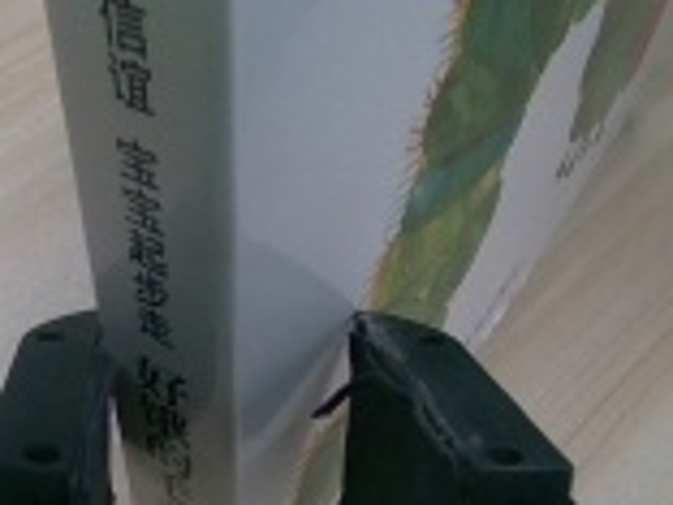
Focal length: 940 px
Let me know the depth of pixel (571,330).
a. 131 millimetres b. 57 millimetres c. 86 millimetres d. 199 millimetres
d
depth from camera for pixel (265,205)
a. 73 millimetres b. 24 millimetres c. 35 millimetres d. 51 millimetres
a
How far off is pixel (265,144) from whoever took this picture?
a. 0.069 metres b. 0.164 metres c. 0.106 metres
a
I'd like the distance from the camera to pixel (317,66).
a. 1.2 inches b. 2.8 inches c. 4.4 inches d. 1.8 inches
b
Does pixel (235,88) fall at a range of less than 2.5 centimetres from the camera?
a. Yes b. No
b
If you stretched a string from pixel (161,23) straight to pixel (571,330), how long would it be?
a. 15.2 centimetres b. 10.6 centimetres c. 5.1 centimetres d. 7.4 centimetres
a
